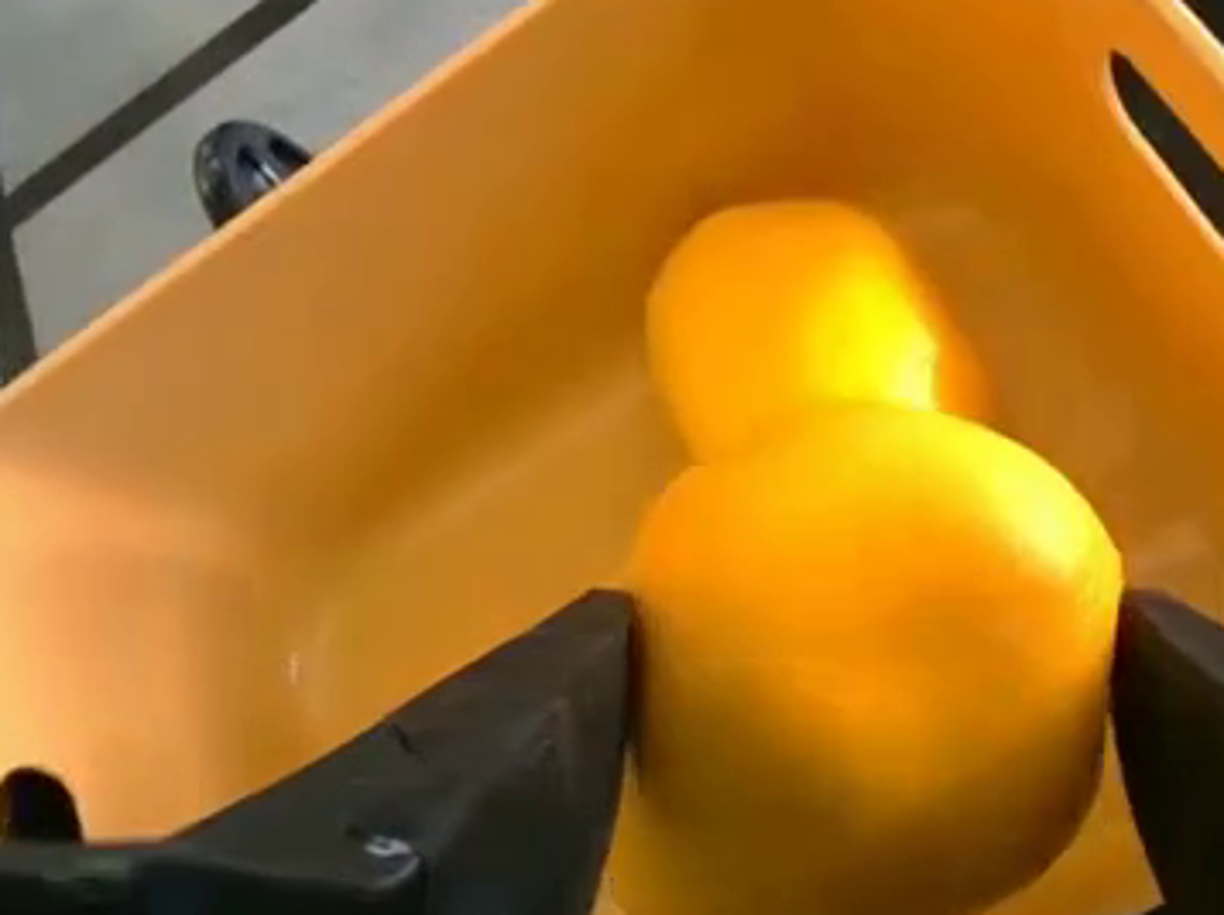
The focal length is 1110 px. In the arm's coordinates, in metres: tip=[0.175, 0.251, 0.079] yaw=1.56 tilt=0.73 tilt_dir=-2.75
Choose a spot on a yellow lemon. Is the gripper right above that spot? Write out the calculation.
Yellow lemon: at (858, 676)
Going straight down, the gripper lands at: (860, 657)
Gap right in the image ~ 0.004 m
Gap up in the image ~ -0.004 m
Image right, in the arm's axes = (cos(yaw), sin(yaw)) = (cos(1.56), sin(1.56)) = (0.011, 1.000)
Image up, in the arm's axes = (-sin(yaw), cos(yaw)) = (-1.000, 0.011)
Move = gap right * image right + gap up * image up = 0.004 * (0.011, 1.000) + (-0.004) * (-1.000, 0.011) = (0.004, 0.004) m
Target = tip + move = (0.175, 0.251) + (0.004, 0.004) = (0.179, 0.255) m
Distance to move = sqrt(0.004**2 + 0.004**2) = 0.006 m
Lined up (within 0.02 m)? 0.006 < 0.02, so yes
